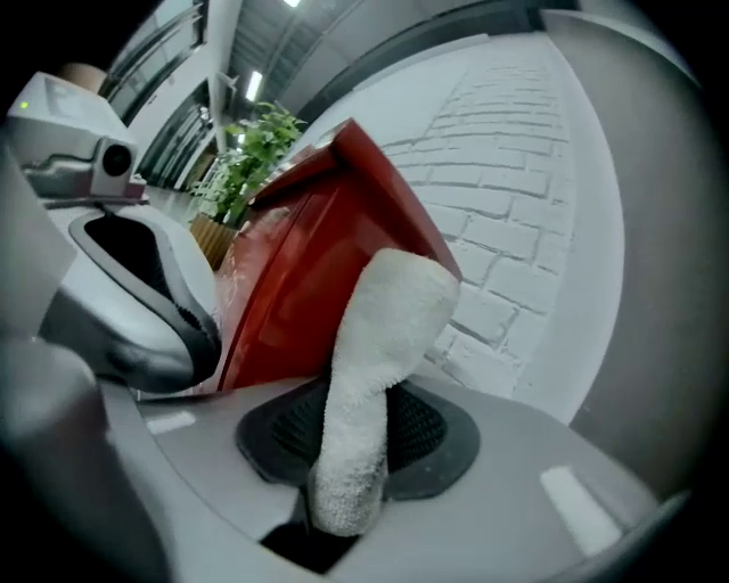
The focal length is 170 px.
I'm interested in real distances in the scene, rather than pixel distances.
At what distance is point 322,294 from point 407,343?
4.4 centimetres

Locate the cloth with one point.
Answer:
(382, 341)

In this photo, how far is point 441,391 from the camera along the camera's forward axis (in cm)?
6.8

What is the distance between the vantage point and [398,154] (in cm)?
44.9

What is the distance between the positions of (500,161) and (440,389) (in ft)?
1.38

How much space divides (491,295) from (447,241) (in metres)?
0.12

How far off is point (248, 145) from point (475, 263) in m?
1.64

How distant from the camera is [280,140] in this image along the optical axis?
1.07 m

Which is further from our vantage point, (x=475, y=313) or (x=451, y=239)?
(x=451, y=239)

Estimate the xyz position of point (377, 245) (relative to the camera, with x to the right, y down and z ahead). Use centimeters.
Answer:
(0.7, -2.0, 8.4)

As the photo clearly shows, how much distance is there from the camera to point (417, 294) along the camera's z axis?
0.08 metres

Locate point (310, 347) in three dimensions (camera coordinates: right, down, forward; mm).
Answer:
(-26, 30, 79)

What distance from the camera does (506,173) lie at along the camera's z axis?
0.758ft

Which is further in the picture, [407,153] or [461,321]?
[407,153]

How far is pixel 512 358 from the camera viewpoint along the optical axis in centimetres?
16.4

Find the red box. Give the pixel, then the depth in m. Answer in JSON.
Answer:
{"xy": [306, 263], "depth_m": 0.070}

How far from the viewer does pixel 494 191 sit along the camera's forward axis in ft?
0.79

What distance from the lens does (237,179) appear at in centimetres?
101.2
